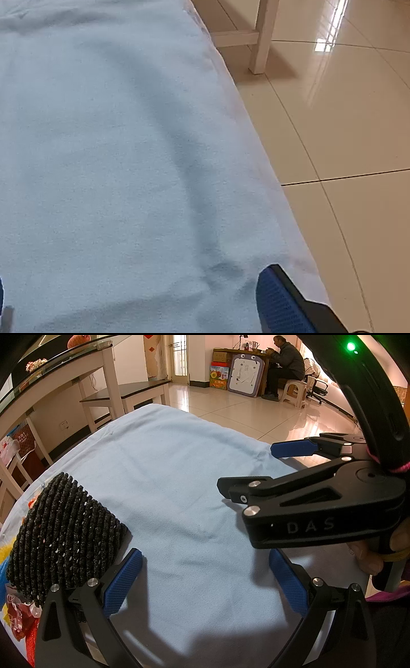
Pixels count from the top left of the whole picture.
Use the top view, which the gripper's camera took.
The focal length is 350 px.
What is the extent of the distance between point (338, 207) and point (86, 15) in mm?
703

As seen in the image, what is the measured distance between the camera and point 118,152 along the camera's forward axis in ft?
0.528

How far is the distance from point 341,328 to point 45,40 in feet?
0.785

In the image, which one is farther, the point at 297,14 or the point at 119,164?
the point at 297,14

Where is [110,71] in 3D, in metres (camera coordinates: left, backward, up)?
(0.054, -0.197, 0.057)

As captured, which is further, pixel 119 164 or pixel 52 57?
pixel 52 57

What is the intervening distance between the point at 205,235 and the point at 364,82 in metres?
1.175

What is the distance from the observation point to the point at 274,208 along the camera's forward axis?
146 mm

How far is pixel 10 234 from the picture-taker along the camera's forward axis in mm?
128

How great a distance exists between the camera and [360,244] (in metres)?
0.717

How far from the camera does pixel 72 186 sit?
0.147 m

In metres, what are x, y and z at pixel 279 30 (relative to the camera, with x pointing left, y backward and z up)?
(-0.298, -1.243, 0.509)

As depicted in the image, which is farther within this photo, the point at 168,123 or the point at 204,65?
the point at 204,65

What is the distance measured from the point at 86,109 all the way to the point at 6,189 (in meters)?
0.062

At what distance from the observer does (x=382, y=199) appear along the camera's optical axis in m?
0.805

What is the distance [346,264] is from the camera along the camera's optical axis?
0.683 metres

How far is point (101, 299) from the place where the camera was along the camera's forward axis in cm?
11.7
